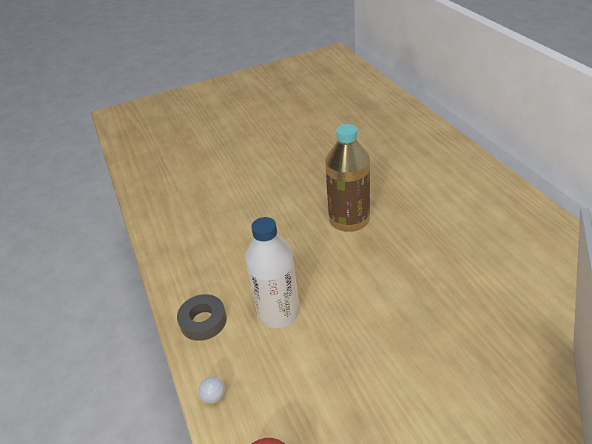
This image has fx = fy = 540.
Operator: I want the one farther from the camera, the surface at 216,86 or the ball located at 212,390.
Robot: the surface at 216,86
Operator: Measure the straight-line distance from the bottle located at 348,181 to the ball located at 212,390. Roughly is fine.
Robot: 352 millimeters
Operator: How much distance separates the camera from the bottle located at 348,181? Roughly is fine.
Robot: 795 millimeters
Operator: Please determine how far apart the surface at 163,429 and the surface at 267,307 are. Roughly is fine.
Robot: 789 millimeters
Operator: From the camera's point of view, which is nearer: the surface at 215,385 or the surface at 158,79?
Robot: the surface at 215,385
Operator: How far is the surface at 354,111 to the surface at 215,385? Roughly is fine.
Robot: 694 millimeters
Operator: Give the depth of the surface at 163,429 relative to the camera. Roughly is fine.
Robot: 1321 millimeters
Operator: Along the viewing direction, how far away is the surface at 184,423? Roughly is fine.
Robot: 1328 millimeters
